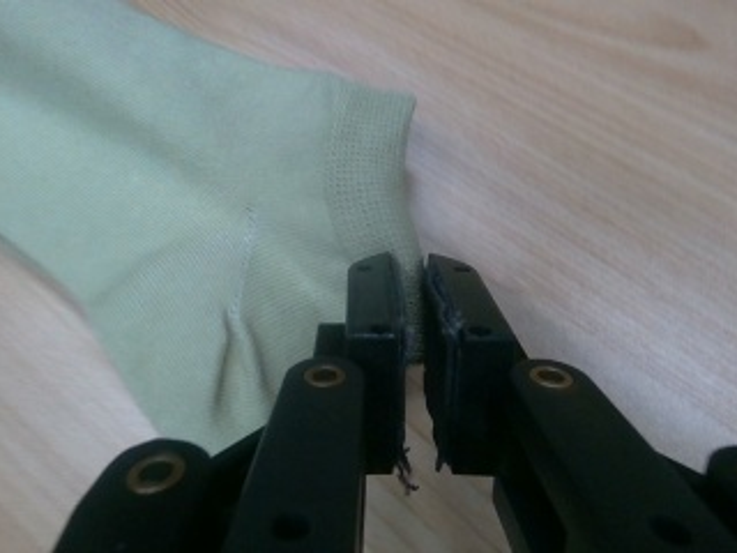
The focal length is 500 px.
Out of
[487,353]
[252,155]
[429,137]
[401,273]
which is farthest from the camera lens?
[429,137]

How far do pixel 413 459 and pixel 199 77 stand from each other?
11.0 centimetres

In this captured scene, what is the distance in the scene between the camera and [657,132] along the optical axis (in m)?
0.142

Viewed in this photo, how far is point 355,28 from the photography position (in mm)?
157

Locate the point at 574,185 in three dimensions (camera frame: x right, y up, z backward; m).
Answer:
(0.056, 0.025, -0.138)

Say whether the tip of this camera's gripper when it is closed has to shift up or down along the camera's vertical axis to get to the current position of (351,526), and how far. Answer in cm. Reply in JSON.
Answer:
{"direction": "down", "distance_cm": 1.8}

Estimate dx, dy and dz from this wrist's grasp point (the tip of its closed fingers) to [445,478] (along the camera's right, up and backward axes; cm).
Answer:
(1.2, -4.1, -0.5)

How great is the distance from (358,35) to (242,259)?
0.088m

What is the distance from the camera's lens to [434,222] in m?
0.137

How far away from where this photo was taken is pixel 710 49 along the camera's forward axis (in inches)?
5.85

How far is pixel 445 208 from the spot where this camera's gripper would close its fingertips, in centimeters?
3.8

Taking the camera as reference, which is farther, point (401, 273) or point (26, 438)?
point (26, 438)

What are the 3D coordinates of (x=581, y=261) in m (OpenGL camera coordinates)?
(0.056, 0.004, -0.132)

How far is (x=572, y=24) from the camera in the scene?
0.153 metres

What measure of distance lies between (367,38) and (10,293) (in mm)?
128

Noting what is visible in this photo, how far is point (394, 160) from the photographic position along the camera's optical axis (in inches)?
4.17

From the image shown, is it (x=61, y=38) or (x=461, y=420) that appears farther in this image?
(x=61, y=38)

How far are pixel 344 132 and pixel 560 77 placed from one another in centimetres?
7.9

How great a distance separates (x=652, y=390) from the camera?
122mm

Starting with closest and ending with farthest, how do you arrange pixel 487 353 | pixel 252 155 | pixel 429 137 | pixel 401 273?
pixel 487 353, pixel 401 273, pixel 252 155, pixel 429 137

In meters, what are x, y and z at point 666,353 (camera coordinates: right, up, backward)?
(0.074, -0.019, -0.124)

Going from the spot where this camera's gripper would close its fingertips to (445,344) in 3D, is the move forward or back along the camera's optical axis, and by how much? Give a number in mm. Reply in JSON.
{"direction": "back", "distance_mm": 36}

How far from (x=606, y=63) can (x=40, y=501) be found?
19.4 centimetres

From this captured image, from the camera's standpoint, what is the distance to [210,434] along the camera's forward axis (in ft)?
0.322

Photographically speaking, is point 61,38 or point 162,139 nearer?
point 162,139

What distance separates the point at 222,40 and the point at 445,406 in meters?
0.138

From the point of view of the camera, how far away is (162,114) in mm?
125
